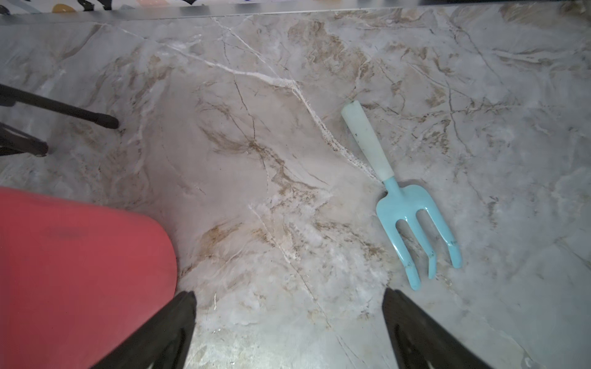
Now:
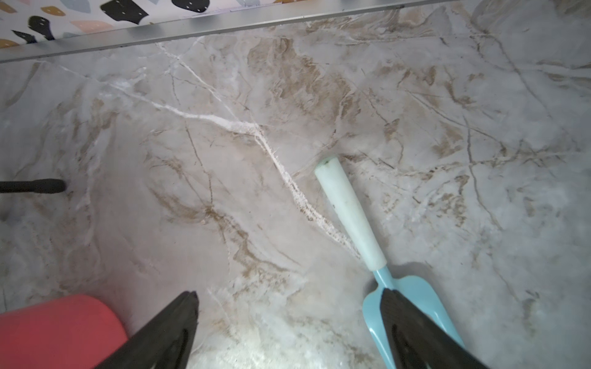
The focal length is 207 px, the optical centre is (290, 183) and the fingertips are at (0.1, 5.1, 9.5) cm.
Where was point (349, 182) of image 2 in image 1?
[367, 118]
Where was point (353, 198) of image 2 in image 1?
[370, 128]
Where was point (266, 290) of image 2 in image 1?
[298, 203]
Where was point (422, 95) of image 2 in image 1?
[418, 65]
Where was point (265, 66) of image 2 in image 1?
[301, 40]
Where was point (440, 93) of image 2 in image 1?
[430, 65]
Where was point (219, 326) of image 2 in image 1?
[257, 234]
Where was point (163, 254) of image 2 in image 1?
[209, 178]
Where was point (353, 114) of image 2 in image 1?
[369, 76]
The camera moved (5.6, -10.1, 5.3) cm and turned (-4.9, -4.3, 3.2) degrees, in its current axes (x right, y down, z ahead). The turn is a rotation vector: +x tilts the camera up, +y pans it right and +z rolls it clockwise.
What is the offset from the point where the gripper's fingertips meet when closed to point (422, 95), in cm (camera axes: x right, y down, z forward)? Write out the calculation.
In image 1: (418, 65)
Lens distortion: small, but non-square pixels can throw off triangulation
Depth ~ 19.7 cm
Right of the camera ~ 12.6 cm
Down from the camera ~ -7.8 cm
From the fingertips = (right, down, depth) - fingertips = (12.6, -7.8, 19.7) - (0.1, 5.1, 9.5) = (12.5, -12.9, 10.2) cm
Would the fingertips close on that exact spot? no
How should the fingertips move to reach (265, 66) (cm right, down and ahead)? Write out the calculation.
In image 1: (301, 40)
Lens distortion: small, but non-square pixels can throw off triangulation
Depth ~ 23.2 cm
Right of the camera ~ -2.9 cm
Down from the camera ~ -12.2 cm
From the fingertips = (right, down, depth) - fingertips = (-2.9, -12.2, 23.2) - (0.1, 5.1, 9.5) = (-3.0, -17.3, 13.7) cm
Would the fingertips close on that exact spot? no
